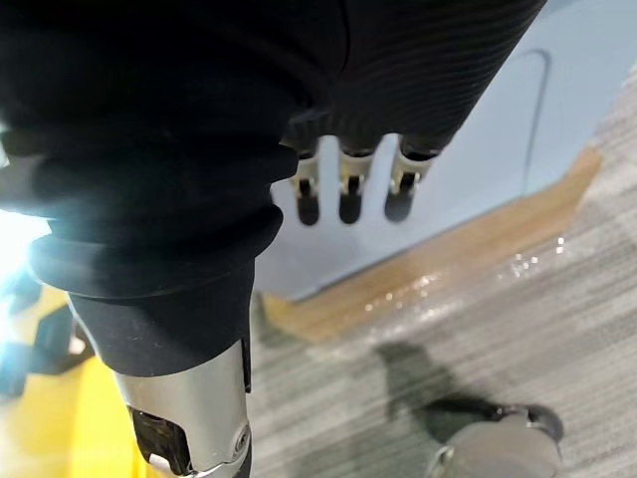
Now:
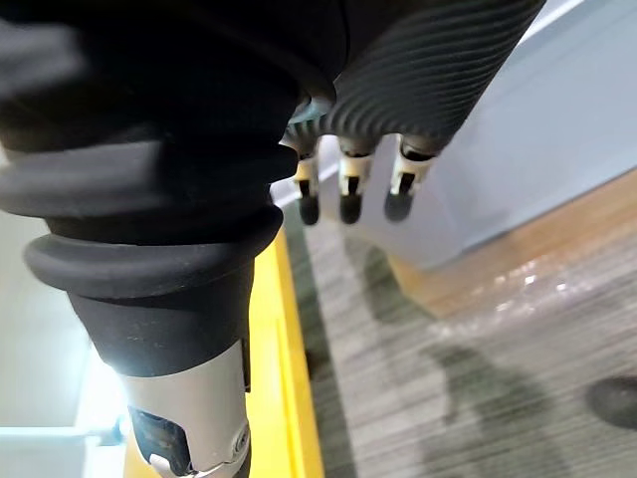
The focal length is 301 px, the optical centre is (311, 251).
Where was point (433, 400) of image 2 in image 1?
[302, 423]
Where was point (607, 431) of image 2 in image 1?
[436, 448]
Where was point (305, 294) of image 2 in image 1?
hidden
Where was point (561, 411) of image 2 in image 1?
[402, 430]
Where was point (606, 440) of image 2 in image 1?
[435, 456]
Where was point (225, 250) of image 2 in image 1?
on the gripper
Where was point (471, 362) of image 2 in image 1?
[336, 385]
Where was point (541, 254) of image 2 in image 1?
[397, 287]
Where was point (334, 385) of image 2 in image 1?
hidden
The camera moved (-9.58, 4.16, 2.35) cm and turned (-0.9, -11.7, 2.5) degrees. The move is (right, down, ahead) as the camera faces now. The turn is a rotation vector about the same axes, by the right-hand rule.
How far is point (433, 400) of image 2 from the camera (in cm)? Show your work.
Match in image 1: (302, 423)
Lens distortion: small
Corrected for the turn = (302, 423) rotated by (0.9, 11.7, -2.5) degrees = (371, 419)
Parallax in x = 371 - 433 = -62 px
Pixels from centre = 371 - 311 = 60 px
Depth = (focal length * move right - pixels from centre * move ahead) / parallax = (301 * (-9.58) - 60 * 2.35) / (-62) = (-2883.58 - 141) / (-62) = -3024.58 / (-62) = 48.8 cm
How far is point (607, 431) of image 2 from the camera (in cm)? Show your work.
Match in image 1: (436, 448)
Lens distortion: too large to triangulate
Depth by eye: about 37.2 cm
